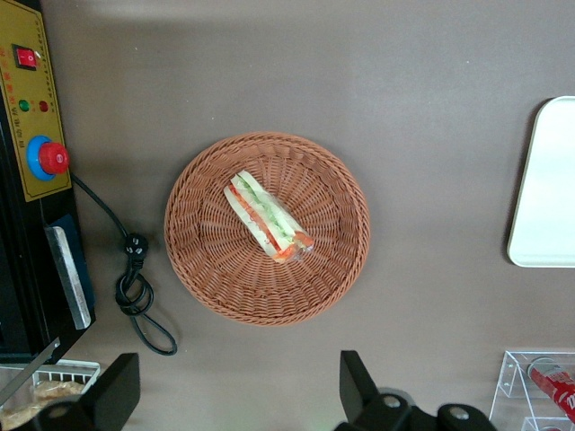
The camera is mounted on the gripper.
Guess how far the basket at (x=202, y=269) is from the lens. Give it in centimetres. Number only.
54.4
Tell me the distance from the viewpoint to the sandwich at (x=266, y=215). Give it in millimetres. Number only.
462
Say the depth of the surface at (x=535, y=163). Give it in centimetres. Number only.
53.2
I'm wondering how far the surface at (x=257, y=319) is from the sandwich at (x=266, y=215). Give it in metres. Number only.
0.175
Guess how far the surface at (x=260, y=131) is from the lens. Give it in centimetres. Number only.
51.8
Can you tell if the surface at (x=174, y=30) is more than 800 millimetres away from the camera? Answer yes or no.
No
